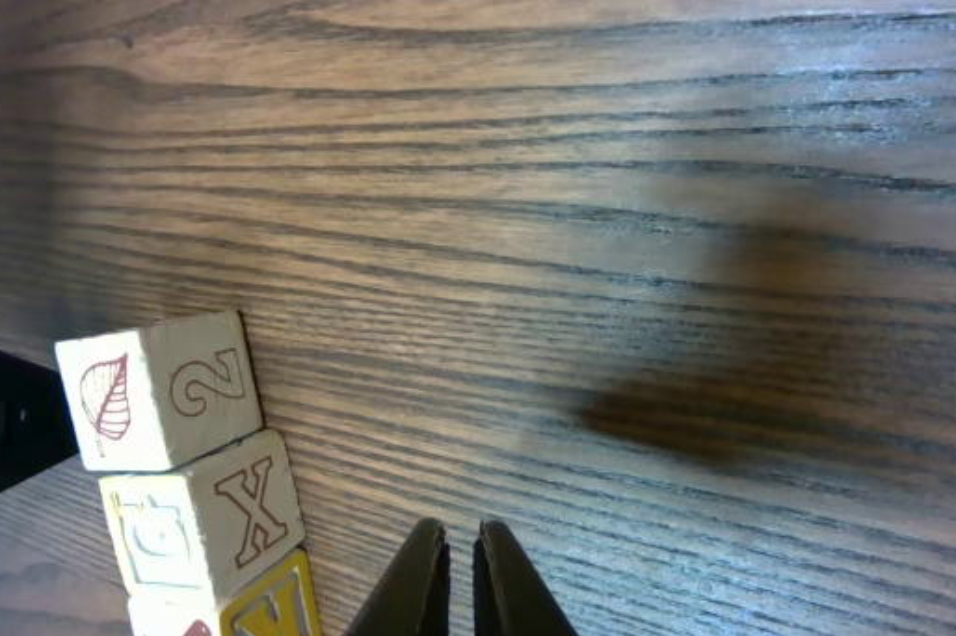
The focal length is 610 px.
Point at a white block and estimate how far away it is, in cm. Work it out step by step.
Location: (159, 384)
Opposite edges: (147, 327), (174, 466)
Size in the image = sqrt((174 - 147)^2 + (466 - 327)^2) = 142 px
Real size: about 2.9 cm
Depth = focal length * real size / size in the image = 610 * 2.9 / 142 = 12.5 cm
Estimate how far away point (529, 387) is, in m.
0.119
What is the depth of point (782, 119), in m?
0.093
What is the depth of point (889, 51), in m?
0.086
